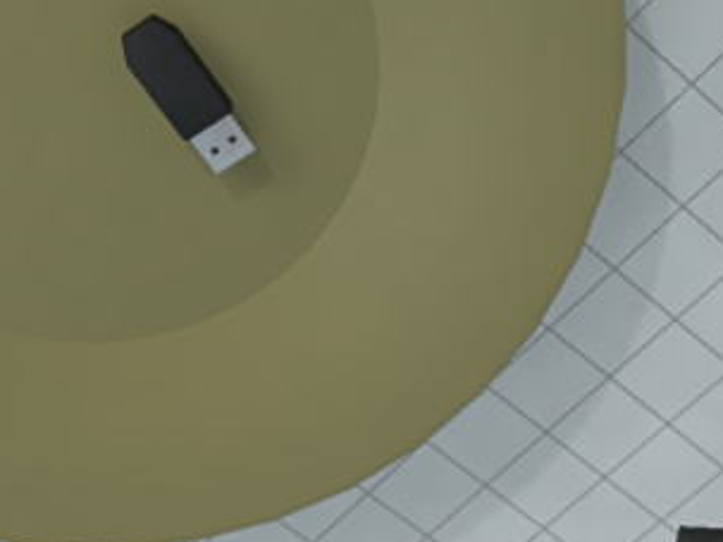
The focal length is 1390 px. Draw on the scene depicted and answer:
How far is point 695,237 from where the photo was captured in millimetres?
378

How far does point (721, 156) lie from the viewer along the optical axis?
14.49 inches

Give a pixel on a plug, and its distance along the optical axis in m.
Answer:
[184, 91], 0.332 m

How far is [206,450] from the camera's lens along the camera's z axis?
376mm

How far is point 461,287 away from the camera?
35.9 cm

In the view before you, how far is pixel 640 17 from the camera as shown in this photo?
34.8 centimetres

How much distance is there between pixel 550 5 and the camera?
0.325m

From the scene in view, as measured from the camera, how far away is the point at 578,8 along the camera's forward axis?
1.061 feet

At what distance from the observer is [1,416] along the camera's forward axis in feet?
1.213

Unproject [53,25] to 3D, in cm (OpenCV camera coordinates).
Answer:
(-7.4, -5.9, 32.8)
